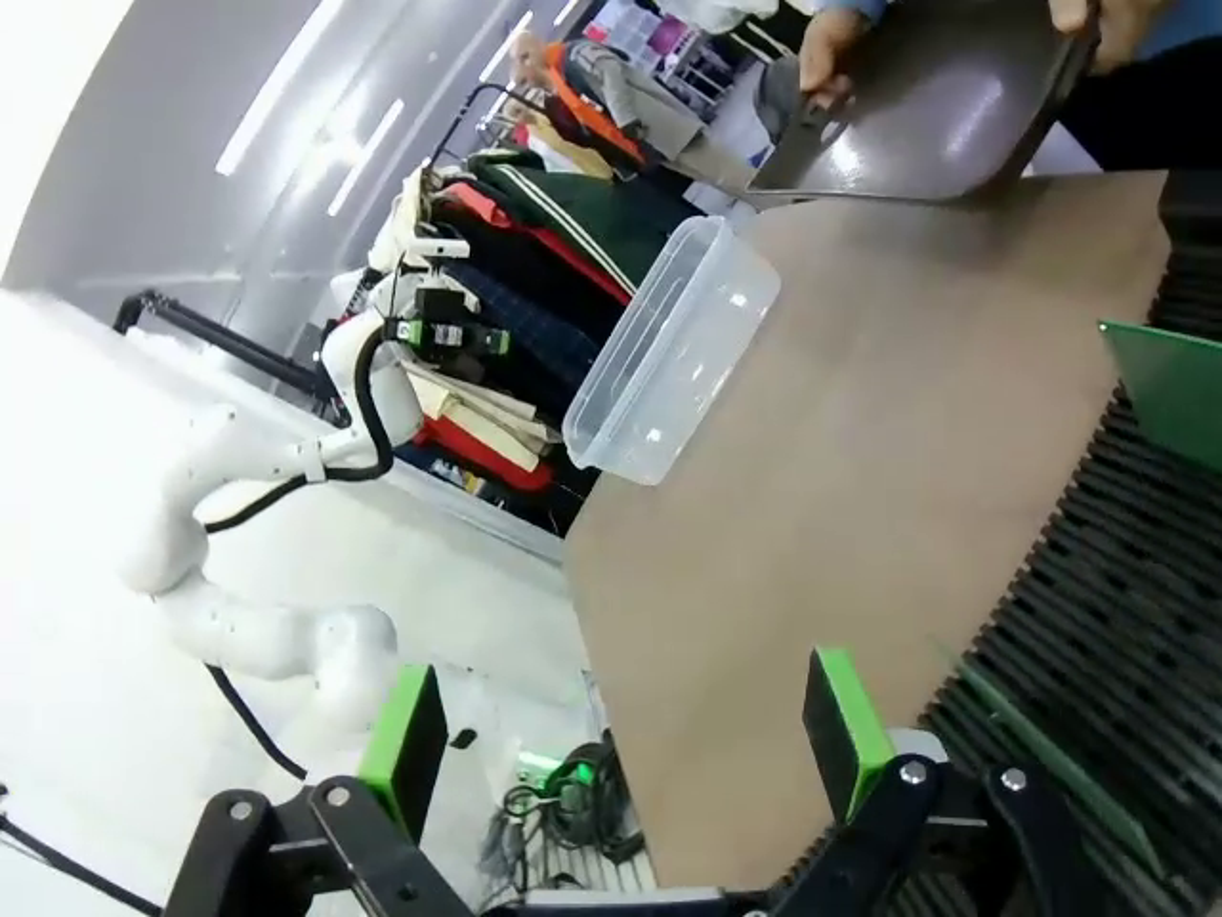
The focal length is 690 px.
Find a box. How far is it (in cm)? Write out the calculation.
Location: (678, 352)
Edges: (600, 469), (741, 239)
Size in the image = √((741 - 600)² + (469 - 239)²) = 270 px
Actual size ≈ 29.7 cm
Depth = focal length · actual size / size in the image = 690 · 29.7 / 270 = 75.9 cm
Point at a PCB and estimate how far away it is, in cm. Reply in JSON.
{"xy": [1165, 392], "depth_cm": 21.1}
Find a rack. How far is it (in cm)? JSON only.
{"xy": [1127, 633], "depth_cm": 22.4}
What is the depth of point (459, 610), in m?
2.028
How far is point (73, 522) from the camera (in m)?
1.713
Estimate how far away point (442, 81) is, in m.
5.633
